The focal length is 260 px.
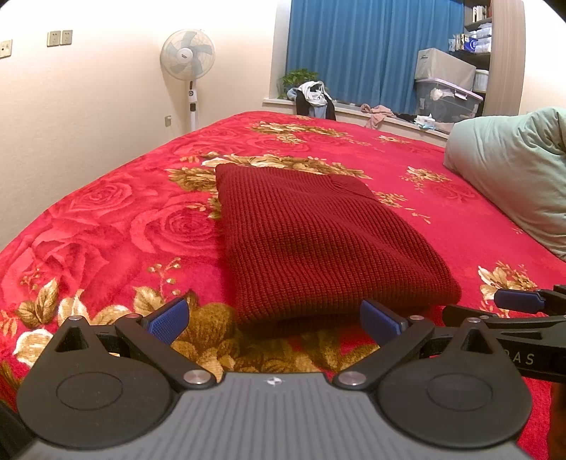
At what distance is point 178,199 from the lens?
0.47m

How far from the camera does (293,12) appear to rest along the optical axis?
1.95 metres

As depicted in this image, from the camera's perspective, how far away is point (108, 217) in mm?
401

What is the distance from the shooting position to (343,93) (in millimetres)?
2331

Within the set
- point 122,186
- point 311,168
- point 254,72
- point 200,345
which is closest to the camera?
point 200,345

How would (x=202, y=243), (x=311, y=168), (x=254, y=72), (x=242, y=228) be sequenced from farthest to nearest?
1. (x=254, y=72)
2. (x=311, y=168)
3. (x=202, y=243)
4. (x=242, y=228)

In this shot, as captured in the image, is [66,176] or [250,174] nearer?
[250,174]

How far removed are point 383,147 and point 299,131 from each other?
39.1 cm

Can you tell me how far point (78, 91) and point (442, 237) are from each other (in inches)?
68.41

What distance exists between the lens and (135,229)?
38.0 centimetres

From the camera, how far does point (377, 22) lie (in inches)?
71.29

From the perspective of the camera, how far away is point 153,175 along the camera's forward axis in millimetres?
565

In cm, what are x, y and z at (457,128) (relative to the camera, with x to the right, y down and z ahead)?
(80.4, -48.4, 89.2)

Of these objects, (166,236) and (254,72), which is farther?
(254,72)

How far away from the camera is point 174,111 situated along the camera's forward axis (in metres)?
1.96

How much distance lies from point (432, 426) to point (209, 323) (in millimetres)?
247

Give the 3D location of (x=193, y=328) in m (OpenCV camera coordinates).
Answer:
(-0.085, 0.094, 0.253)

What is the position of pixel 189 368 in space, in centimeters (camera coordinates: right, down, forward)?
(-2.4, 3.6, 6.3)

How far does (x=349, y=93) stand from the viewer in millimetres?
2309

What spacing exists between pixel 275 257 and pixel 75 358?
0.20m

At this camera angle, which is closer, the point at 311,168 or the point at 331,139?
the point at 311,168

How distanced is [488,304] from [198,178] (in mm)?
616

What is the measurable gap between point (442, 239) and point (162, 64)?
7.015 ft
